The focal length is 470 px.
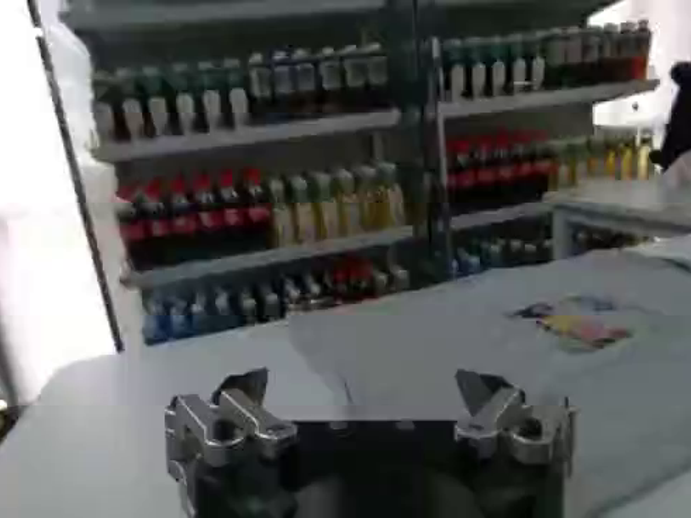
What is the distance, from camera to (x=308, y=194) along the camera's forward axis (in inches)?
56.60

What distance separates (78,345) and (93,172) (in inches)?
28.89

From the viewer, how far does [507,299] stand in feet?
2.125

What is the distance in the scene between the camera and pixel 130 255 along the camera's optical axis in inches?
52.05

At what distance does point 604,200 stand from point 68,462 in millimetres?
1306

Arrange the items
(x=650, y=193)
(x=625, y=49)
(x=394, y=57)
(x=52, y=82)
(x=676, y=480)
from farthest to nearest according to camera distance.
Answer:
1. (x=625, y=49)
2. (x=394, y=57)
3. (x=650, y=193)
4. (x=52, y=82)
5. (x=676, y=480)

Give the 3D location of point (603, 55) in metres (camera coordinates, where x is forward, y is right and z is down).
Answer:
(1.604, 0.879, -0.694)

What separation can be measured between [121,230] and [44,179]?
0.706 metres

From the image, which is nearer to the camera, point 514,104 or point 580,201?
point 580,201

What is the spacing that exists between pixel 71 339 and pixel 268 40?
1.405 metres

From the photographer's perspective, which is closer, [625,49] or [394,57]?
[394,57]

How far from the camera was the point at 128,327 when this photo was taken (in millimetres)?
1577

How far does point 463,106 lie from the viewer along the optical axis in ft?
4.877

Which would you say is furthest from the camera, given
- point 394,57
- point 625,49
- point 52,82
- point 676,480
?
point 625,49

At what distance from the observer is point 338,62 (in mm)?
1386

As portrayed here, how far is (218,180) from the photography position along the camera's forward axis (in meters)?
1.386

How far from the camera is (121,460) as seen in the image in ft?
1.305

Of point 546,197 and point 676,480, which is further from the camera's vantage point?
point 546,197

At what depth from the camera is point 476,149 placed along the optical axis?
154.3 centimetres

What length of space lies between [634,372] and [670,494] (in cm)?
15.9

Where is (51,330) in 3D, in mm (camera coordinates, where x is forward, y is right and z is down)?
(1836, -1191, 288)

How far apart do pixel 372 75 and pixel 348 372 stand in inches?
45.24

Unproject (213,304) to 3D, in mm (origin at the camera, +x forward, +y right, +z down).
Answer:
(1436, -413, 143)
